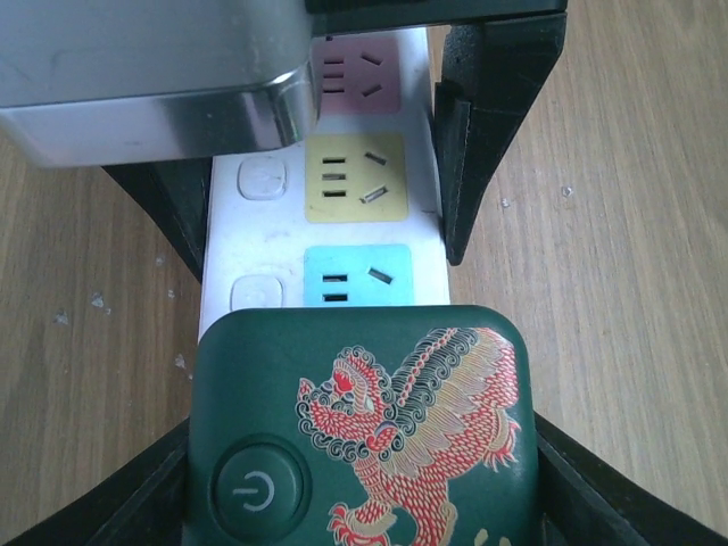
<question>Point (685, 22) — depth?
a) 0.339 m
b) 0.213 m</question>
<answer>b) 0.213 m</answer>
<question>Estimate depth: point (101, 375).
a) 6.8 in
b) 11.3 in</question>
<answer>a) 6.8 in</answer>
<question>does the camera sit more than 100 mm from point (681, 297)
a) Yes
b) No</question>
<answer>a) Yes</answer>
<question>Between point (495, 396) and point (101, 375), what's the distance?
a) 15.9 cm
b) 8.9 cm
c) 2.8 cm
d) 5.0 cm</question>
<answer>a) 15.9 cm</answer>
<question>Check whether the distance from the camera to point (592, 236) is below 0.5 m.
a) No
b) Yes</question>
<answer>b) Yes</answer>
